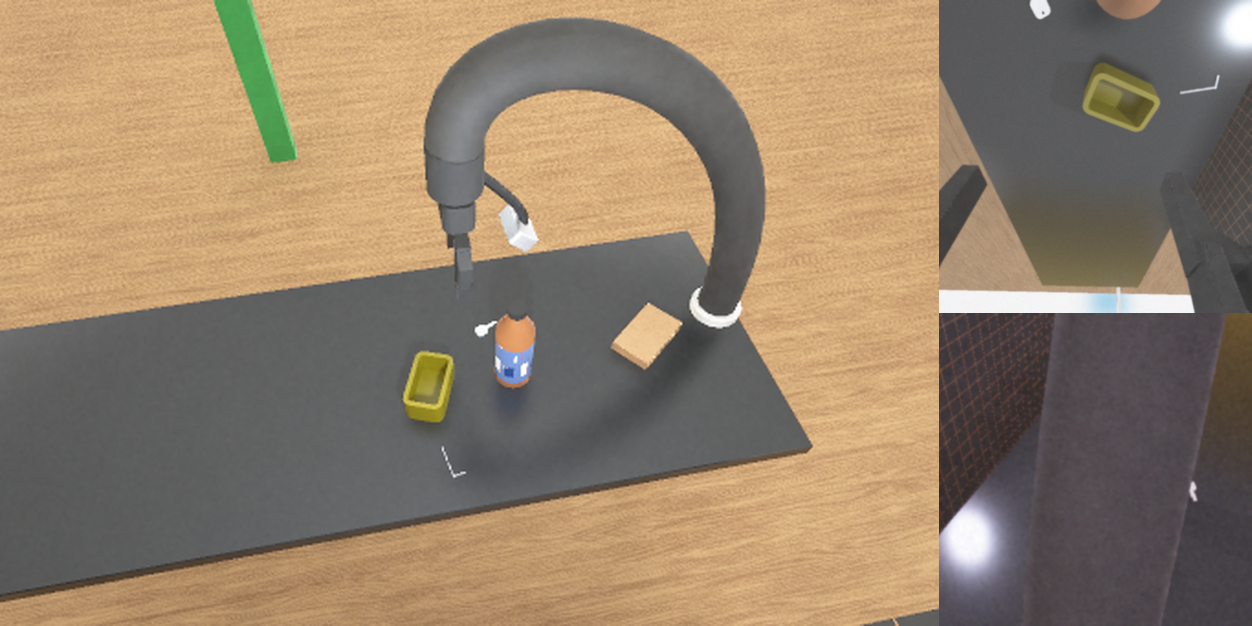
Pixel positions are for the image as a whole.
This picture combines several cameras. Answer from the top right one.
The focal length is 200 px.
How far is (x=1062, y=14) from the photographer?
0.265 m

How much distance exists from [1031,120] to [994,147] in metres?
0.113

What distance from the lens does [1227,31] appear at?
27.2 centimetres

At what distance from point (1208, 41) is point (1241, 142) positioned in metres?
0.579

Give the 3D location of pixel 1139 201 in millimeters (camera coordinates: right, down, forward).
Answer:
(121, 124, 538)

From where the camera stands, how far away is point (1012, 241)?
95.00 inches

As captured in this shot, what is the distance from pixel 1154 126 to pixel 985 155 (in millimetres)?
364

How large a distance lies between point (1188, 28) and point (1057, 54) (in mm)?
188

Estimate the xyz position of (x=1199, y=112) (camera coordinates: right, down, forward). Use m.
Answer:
(0.188, -0.080, 0.355)

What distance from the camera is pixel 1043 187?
1.655ft

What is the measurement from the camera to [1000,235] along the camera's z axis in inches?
91.38

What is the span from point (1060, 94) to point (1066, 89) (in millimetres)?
14

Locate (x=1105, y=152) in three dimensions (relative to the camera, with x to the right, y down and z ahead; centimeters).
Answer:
(2.2, -0.8, 42.4)

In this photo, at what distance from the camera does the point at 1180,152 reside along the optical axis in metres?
0.420

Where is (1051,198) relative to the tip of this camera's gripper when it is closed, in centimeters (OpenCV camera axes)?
(-10.9, 10.2, 43.4)

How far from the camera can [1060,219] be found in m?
0.606

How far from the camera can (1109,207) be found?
1.832ft

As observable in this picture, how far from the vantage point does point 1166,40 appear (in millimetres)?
282

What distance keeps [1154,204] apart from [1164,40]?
15.94 inches
